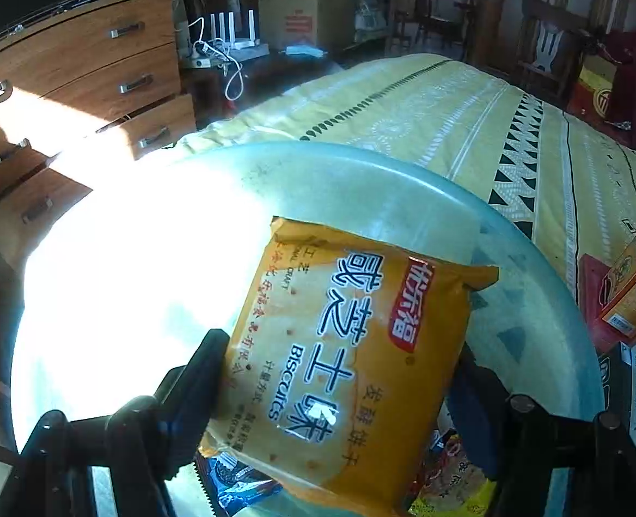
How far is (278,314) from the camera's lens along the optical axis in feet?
0.315

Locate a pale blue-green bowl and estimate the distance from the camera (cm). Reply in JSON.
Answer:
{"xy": [386, 180], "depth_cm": 27.1}

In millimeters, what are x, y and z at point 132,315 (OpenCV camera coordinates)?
(-167, 51, 266)

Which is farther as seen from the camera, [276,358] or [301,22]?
[301,22]

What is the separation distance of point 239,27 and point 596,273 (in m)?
1.402

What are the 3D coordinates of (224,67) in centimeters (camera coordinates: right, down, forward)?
(-33.7, -67.5, 101.9)

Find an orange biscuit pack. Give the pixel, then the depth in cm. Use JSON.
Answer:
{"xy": [353, 360], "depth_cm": 8.5}

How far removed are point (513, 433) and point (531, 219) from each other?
46.5 centimetres

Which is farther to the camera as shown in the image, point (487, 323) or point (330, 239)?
point (487, 323)

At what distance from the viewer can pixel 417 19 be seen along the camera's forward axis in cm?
174.9

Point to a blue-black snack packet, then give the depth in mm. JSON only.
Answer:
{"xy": [236, 485], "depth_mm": 168}

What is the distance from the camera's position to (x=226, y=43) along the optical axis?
105.4 centimetres

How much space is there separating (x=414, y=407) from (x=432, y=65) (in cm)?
110.3

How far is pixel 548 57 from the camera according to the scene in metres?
1.249

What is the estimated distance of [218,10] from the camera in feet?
3.681

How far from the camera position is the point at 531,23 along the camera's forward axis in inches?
47.10

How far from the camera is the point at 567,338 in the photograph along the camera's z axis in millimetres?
171

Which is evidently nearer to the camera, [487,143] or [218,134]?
[218,134]

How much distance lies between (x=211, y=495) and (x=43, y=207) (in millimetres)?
886

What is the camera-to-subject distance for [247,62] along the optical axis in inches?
45.47
